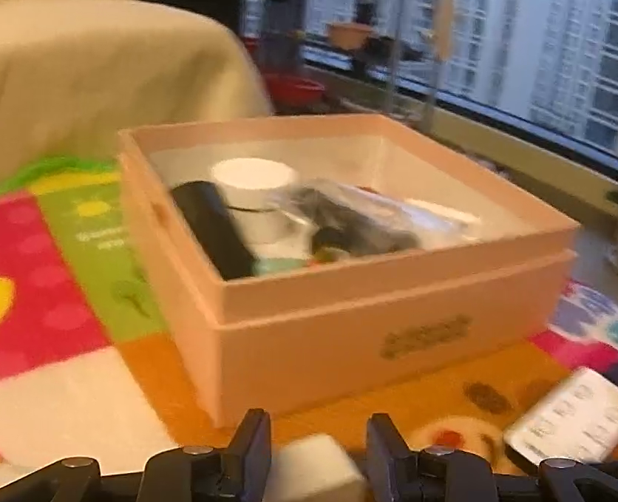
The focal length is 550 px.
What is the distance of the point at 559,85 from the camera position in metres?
2.173

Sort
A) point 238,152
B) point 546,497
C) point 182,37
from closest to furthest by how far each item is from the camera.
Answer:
point 546,497 → point 238,152 → point 182,37

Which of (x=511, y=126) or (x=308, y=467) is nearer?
(x=308, y=467)

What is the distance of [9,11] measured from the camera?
52.7 centimetres

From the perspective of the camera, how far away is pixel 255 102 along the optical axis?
0.498 m

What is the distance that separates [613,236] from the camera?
1743mm

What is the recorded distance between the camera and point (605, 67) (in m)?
1.998

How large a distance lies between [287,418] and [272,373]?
0.088ft

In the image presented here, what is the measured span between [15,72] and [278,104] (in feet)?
8.017

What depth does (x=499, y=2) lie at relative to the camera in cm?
224.1

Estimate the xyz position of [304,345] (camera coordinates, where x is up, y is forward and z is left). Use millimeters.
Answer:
(-36, 207, 2)

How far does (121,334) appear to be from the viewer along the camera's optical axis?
25.9 cm

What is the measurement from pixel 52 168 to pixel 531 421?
0.392 meters

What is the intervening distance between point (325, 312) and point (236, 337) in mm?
35

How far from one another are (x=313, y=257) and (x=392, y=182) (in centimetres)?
15.0

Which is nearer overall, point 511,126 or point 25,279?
point 25,279

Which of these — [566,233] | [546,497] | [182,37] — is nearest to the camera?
[546,497]

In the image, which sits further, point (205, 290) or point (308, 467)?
point (205, 290)

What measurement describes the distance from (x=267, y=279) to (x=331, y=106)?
97.74 inches

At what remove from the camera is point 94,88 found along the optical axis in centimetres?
41.3

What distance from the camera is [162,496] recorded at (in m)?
0.079

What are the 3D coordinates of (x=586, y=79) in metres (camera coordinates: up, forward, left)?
(0.751, 2.072, -1.175)

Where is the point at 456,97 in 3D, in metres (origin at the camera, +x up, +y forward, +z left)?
(0.712, 2.424, -0.674)
